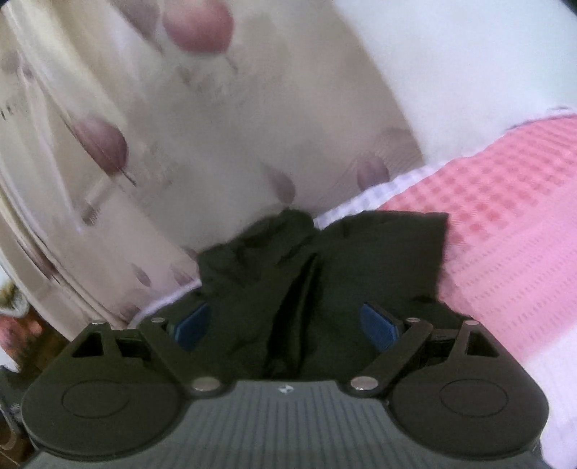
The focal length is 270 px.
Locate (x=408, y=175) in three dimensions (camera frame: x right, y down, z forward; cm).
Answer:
(17.9, -10.5, 37.0)

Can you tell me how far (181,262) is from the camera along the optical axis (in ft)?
1.924

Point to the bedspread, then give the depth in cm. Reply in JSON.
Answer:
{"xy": [505, 201], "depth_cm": 22.5}

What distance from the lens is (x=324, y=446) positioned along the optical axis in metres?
0.038

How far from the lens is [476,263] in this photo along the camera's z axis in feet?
0.677

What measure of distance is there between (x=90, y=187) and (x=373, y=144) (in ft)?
1.964

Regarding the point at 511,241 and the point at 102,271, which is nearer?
the point at 511,241

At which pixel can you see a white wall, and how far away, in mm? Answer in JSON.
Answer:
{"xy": [468, 53], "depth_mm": 251}

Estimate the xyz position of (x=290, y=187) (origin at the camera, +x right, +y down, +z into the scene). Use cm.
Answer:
(0.0, -9.1, 41.7)

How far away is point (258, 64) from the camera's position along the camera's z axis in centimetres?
29.1

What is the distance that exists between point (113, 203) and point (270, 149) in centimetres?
39.7

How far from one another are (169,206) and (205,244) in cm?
10.5

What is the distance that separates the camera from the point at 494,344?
0.068 metres

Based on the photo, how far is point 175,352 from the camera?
0.069m

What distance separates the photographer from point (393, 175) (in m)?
0.380

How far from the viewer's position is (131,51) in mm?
278

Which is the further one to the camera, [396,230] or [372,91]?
[372,91]

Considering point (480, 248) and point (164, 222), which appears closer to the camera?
point (480, 248)

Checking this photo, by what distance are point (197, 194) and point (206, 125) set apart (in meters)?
0.125
